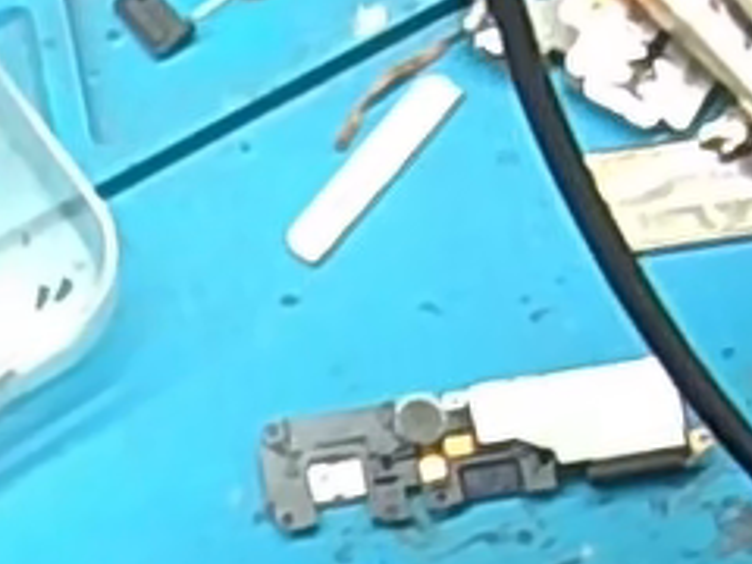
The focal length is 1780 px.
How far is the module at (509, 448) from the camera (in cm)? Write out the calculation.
Opposite edges: (261, 494), (690, 413)
Actual size ≈ 6.5 cm
Size in the image = √((690 − 261)² + (494 − 413)²) = 437 px
Distance = focal length × actual size ÷ size in the image = 1780 × 6.5 ÷ 437 = 26.5 cm
